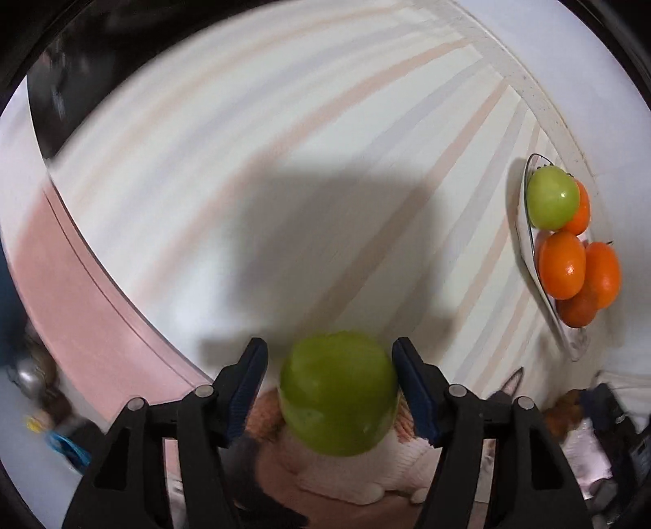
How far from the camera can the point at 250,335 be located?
115 millimetres

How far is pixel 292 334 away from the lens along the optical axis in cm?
12.0

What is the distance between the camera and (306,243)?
0.402ft

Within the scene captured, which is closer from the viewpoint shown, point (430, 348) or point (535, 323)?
point (430, 348)

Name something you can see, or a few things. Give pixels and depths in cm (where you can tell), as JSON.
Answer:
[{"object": "glass plate", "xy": [529, 243]}, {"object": "green apple", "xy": [339, 394], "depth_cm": 8.2}]

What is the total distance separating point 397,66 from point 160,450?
0.866 ft

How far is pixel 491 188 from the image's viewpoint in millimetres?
157

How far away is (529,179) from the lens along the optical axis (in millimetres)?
161

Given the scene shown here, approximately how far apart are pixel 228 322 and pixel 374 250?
8.3 centimetres

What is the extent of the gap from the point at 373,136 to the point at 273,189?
70mm

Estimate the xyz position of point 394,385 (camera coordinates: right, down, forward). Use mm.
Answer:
(28, 44, 93)

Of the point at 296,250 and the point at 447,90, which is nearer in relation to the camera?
the point at 296,250

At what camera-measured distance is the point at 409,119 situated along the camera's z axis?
0.140 metres

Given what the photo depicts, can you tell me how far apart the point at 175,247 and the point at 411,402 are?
0.412 ft

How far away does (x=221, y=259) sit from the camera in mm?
112

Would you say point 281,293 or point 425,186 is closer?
point 281,293

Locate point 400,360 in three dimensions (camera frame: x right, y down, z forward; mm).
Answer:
(31, 35, 98)

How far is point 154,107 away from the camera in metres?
0.100
